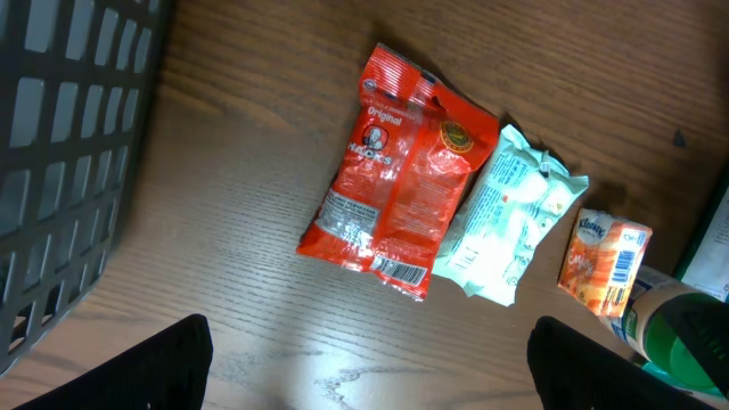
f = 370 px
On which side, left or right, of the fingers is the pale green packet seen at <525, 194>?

Right

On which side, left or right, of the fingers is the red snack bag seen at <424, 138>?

Right

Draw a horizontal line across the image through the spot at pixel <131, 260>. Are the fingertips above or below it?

Below

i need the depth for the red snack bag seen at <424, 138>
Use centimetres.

26.0 cm

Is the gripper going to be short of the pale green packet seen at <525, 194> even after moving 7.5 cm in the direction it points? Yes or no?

Yes

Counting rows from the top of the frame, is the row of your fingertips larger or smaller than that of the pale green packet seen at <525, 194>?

Larger

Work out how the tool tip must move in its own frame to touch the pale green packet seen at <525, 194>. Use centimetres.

12.2 cm to the right, 4.5 cm down and 18.8 cm forward

